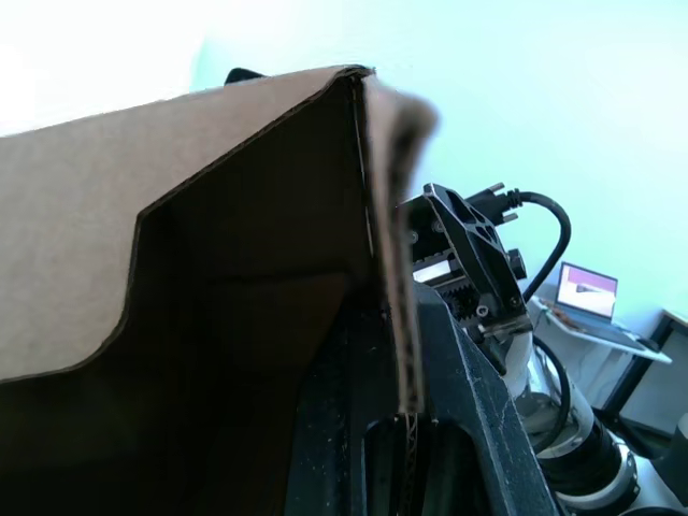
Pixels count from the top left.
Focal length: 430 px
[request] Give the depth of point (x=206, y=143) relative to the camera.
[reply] ~6.1 centimeters.
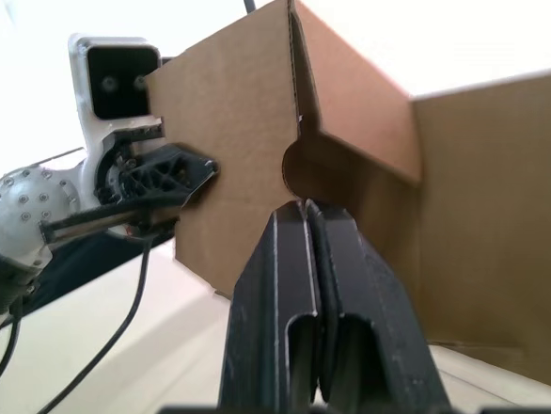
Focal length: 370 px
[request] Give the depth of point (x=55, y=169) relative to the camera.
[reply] ~24.7 centimeters.
